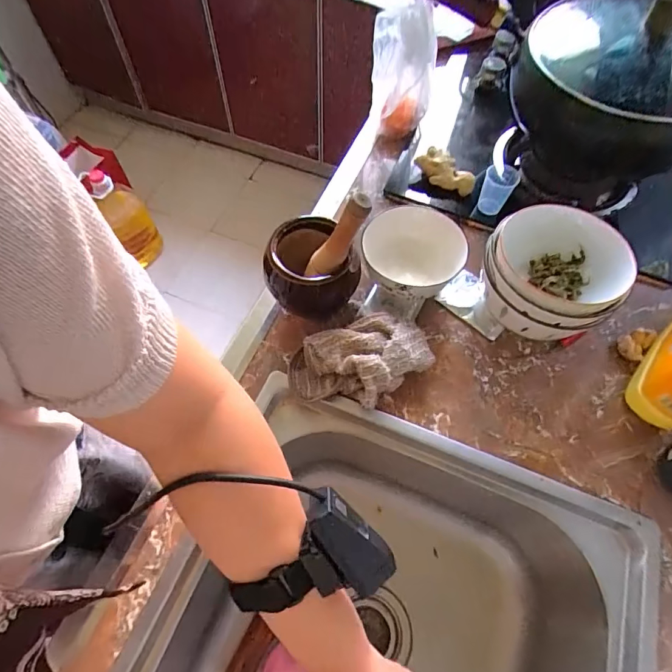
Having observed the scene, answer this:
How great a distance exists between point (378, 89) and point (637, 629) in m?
0.746

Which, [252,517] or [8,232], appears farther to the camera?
[252,517]

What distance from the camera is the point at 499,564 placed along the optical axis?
0.523 meters

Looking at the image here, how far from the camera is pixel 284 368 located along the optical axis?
49.9 centimetres

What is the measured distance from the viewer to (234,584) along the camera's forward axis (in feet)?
0.942

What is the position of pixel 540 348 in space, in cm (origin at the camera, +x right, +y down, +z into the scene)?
(24.7, 1.5, 51.9)

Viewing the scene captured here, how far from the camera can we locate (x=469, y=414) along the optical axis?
1.582ft

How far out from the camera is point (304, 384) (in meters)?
0.478

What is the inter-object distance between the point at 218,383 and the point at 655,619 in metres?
0.452

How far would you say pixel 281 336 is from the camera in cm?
53.0

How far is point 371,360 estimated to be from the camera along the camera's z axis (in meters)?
0.453

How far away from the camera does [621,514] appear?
43.2 cm

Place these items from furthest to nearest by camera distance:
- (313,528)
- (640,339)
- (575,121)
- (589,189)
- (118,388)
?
(589,189), (575,121), (640,339), (313,528), (118,388)

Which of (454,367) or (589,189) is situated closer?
(454,367)

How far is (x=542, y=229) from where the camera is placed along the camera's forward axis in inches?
19.32

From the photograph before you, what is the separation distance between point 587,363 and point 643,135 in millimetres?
331

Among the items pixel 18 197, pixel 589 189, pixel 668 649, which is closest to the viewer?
pixel 18 197

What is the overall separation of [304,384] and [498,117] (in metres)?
0.520

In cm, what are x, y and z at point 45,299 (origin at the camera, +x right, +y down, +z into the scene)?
(-11.4, -1.4, 16.9)

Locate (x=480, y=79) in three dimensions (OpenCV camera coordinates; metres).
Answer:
(0.255, -0.450, 0.757)

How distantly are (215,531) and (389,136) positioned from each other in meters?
0.616

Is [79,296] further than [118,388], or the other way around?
[118,388]

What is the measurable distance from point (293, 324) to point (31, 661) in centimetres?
37.1
